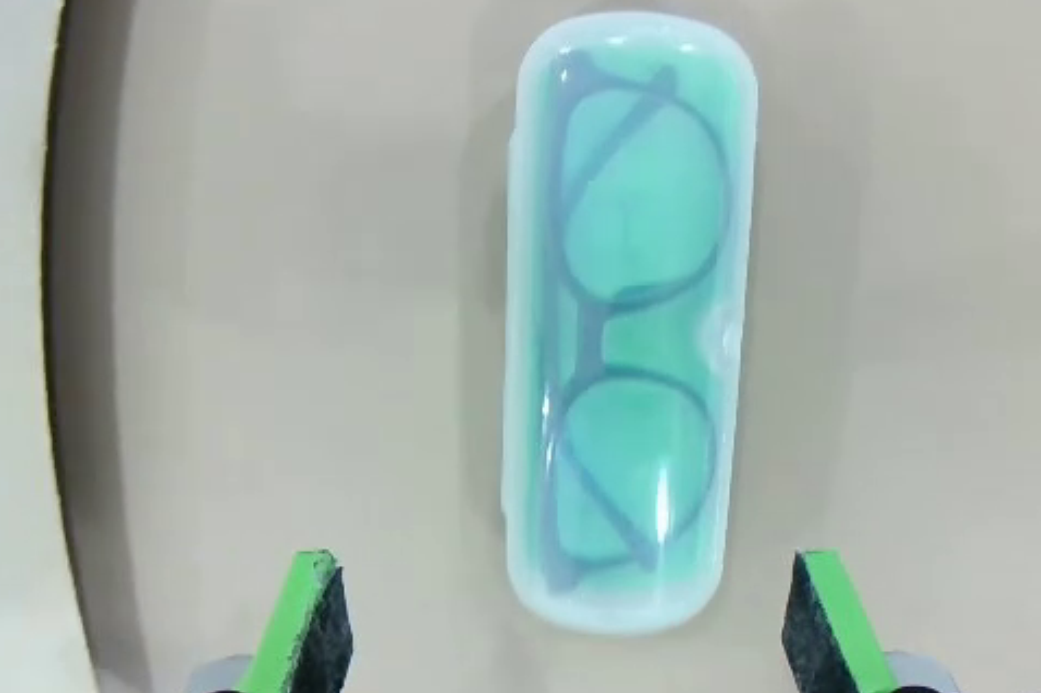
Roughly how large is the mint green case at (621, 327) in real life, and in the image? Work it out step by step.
Physical size ≈ 17.5 cm
Edges: (604, 635), (640, 11)
Apparent size = √((640 - 604)² + (635 - 11)²) = 625 px
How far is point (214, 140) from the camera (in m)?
0.205
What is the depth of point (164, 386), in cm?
22.1
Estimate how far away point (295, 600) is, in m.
0.119
